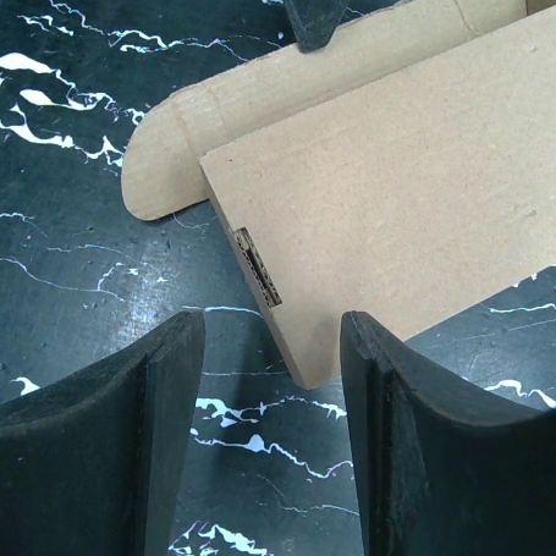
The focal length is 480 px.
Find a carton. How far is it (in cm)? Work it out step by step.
Location: (406, 198)
Edge pixels: (404, 68), (507, 286)
Size in pixels = √((507 - 404)² + (286 - 68)²) = 241 px
Actual size ≈ 9.0 cm
Depth = focal length · actual size / size in pixels = 480 · 9.0 / 241 = 17.9 cm
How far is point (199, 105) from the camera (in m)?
0.206
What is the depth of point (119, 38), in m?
0.233
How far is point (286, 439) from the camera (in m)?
0.209
